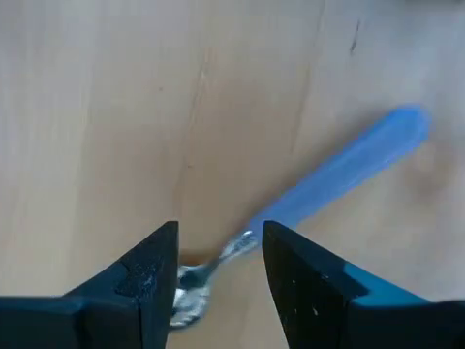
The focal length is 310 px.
What's the approach distance from the fingertips to the metal spoon at (x=399, y=131)? 4.0 centimetres ahead.
In image terms, is the metal spoon at (x=399, y=131) left of the end effector? No.
Tell me the up/down offset of the metal spoon at (x=399, y=131) relative to the end effector's line of sight in the wrist image. You need 2.8 centimetres up.
